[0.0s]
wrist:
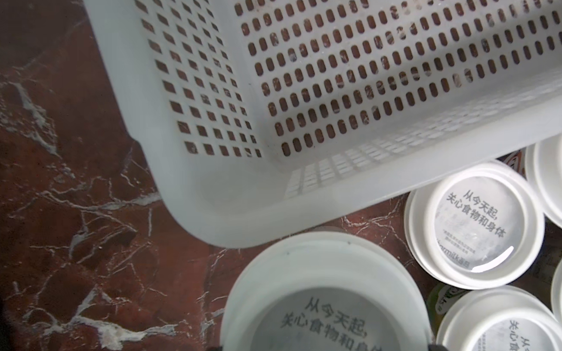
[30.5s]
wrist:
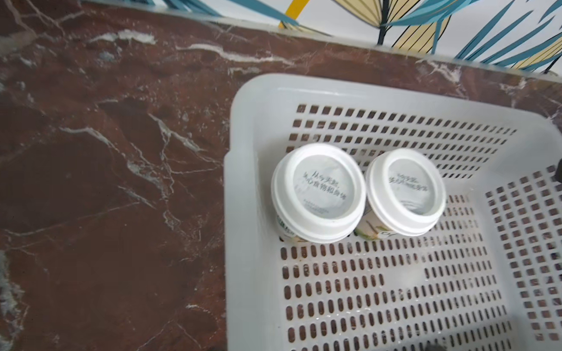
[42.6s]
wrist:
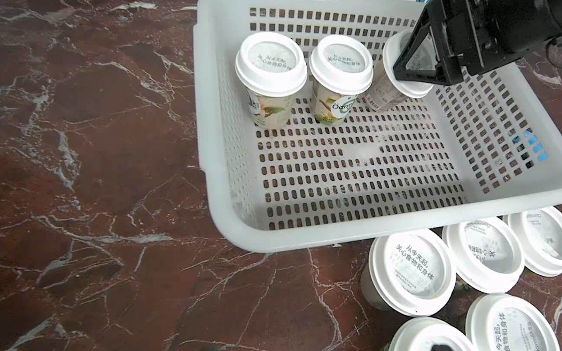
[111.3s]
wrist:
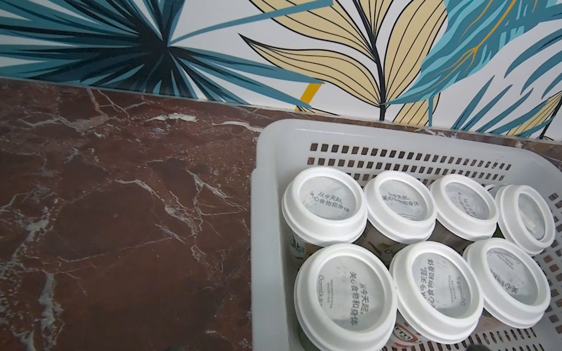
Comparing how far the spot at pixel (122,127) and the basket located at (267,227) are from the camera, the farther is the spot at pixel (122,127).
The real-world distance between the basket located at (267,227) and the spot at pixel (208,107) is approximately 28.3cm.
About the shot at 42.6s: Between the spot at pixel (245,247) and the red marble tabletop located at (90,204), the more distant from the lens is the red marble tabletop located at (90,204).
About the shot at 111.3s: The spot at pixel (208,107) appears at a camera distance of 42.6cm.
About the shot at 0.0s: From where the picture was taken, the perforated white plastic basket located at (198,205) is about 14.2cm away.
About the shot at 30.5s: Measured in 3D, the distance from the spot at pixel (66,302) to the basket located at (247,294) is 15.3cm.
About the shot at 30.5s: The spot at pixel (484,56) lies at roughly 51.4cm from the camera.
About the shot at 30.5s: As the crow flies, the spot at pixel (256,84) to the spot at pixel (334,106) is 6.4cm.
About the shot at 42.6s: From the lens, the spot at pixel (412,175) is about 34.6cm away.
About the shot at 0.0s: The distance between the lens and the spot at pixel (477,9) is 21.1cm.
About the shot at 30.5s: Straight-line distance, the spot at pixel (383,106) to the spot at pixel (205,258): 19.1cm.
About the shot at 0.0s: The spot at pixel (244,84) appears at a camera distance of 24.0cm.
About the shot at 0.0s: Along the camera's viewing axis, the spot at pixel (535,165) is 14.1cm out.
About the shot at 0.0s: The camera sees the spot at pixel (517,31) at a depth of 20.7cm.
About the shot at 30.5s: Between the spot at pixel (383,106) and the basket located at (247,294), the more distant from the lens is the spot at pixel (383,106).
